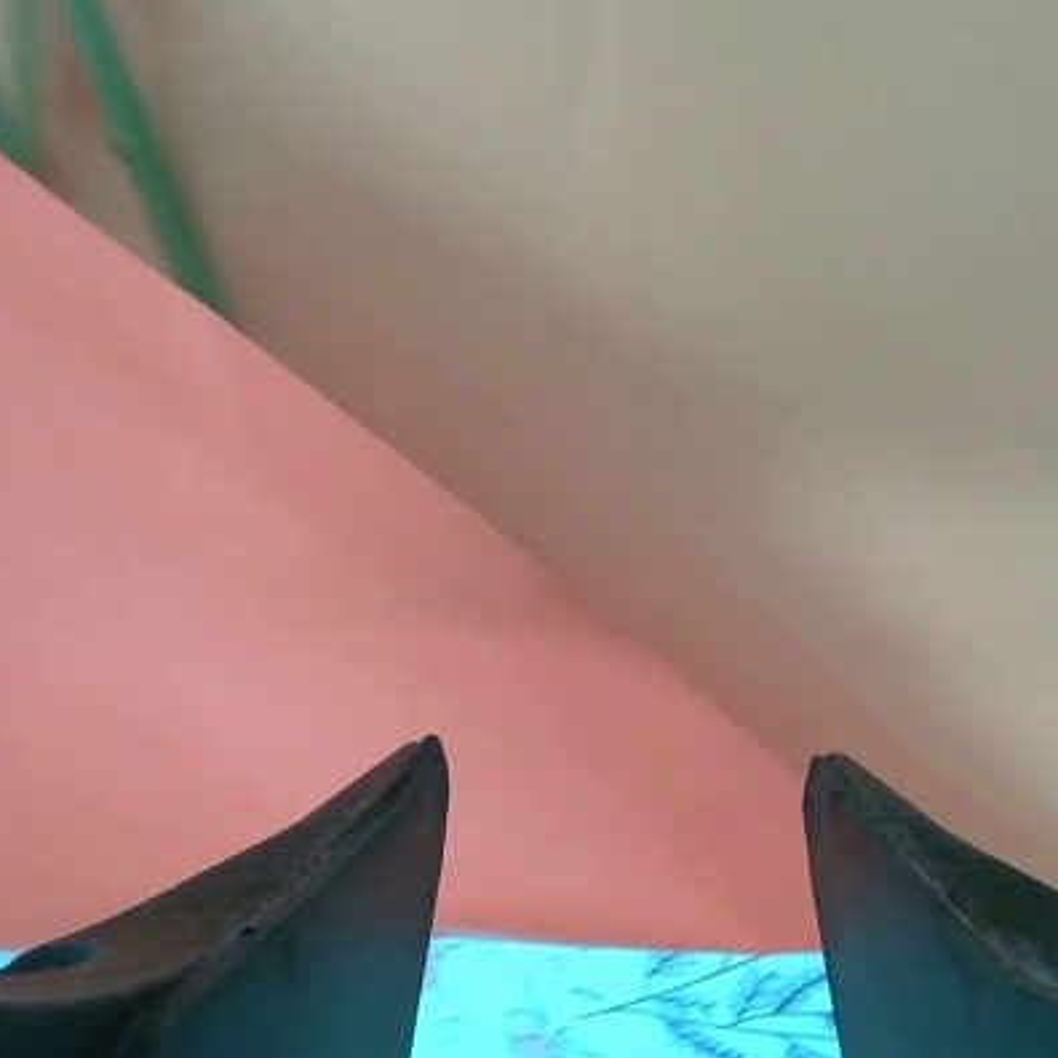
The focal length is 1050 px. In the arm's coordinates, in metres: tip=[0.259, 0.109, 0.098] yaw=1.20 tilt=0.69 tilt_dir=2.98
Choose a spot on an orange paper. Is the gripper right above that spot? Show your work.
Orange paper: pixel (116, 599)
Spot straight below the gripper: (693, 652)
Error right in the image: about -0.135 m
Error up in the image: about 0.008 m
Image right, in the arm's axes = (cos(yaw), sin(yaw)) = (cos(1.20), sin(1.20)) = (0.362, 0.932)
Image up, in the arm's axes = (-sin(yaw), cos(yaw)) = (-0.932, 0.362)
Move = error right * image right + error up * image up = -0.135 * (0.362, 0.932) + 0.008 * (-0.932, 0.362) = (-0.056, -0.123) m
New position = tip + move = (0.259, 0.109) + (-0.056, -0.123) = (0.203, -0.014) m
Distance to move = sqrt((-0.056)^2 + (-0.123)^2) = 0.135 m
Lined up (within 0.02 m)? 0.135 >= 0.02, so no
